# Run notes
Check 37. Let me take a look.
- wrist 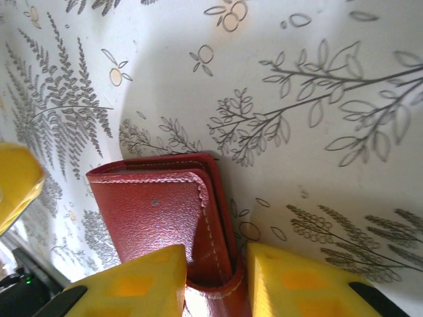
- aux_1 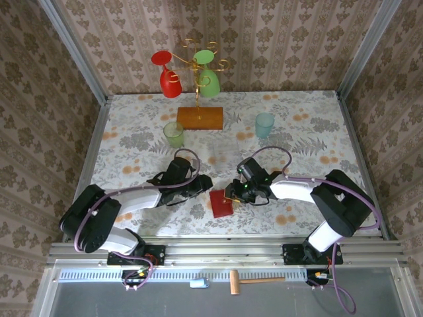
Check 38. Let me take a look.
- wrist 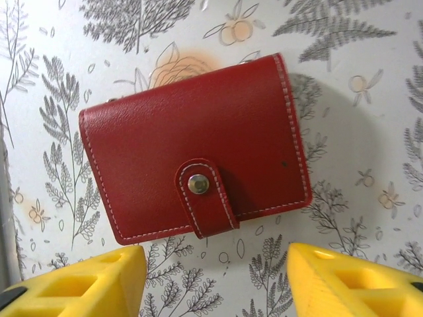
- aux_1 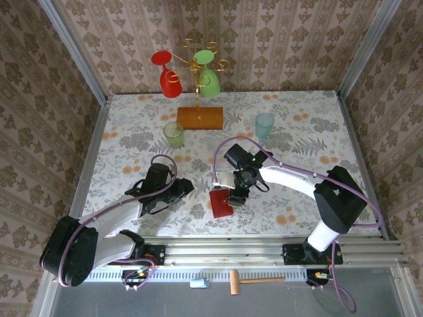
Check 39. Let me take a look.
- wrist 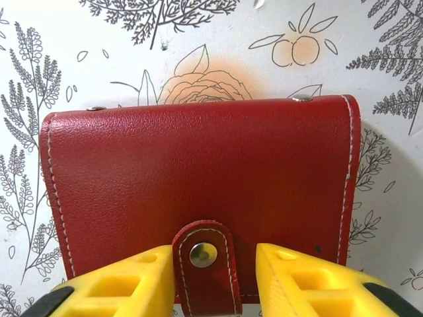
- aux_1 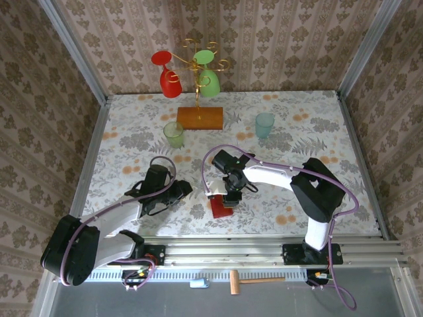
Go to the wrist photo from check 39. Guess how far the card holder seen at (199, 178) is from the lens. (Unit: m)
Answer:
Approx. 0.083 m.
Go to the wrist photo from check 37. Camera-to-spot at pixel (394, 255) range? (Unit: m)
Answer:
Approx. 0.068 m.
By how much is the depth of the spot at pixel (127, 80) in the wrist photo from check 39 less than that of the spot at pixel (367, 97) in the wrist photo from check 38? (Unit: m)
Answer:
0.033 m.
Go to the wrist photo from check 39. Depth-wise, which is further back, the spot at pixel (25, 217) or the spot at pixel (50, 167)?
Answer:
The spot at pixel (25, 217).
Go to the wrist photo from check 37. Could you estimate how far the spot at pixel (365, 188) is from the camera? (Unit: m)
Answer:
Approx. 0.067 m.
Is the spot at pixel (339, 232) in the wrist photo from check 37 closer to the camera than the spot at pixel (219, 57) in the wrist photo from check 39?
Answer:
Yes.
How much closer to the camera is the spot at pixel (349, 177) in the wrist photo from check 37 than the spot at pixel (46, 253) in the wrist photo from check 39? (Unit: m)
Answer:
0.048 m.
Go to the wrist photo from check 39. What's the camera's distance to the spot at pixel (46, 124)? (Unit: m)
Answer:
Approx. 0.083 m.
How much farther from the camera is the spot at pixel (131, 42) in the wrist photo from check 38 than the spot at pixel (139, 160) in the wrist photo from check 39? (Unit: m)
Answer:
0.059 m.
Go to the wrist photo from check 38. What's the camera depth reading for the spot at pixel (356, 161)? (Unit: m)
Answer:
Approx. 0.138 m.
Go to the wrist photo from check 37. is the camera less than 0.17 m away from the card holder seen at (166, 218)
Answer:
Yes.
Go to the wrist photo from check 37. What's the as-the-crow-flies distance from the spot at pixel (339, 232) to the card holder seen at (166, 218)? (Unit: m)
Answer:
Approx. 0.058 m.
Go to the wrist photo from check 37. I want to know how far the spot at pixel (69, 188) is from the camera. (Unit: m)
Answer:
Approx. 0.193 m.
